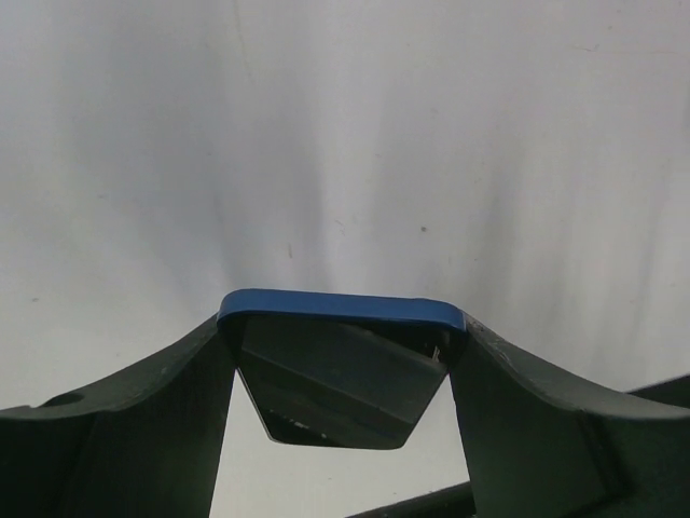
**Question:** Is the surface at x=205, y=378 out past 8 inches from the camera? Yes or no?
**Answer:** No.

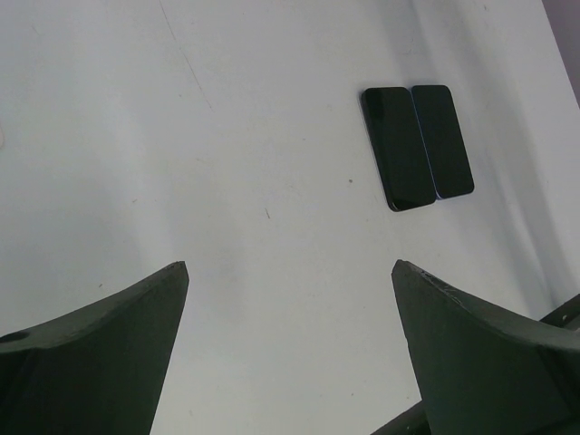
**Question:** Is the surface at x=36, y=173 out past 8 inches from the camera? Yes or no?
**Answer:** Yes.

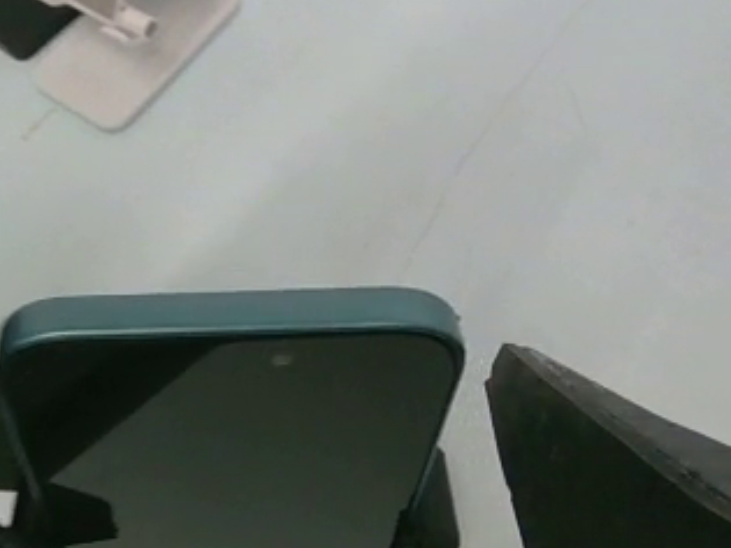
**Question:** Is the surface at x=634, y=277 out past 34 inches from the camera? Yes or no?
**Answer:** No.

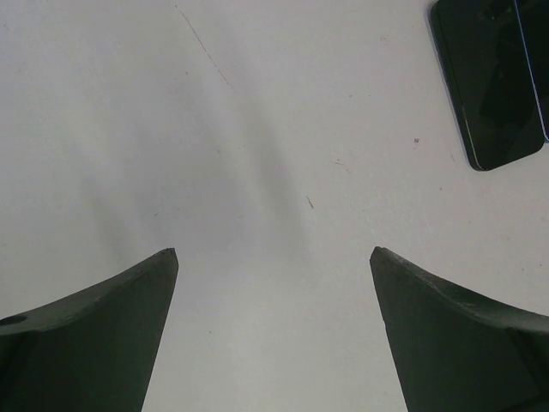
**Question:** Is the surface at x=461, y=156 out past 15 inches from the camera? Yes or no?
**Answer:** No.

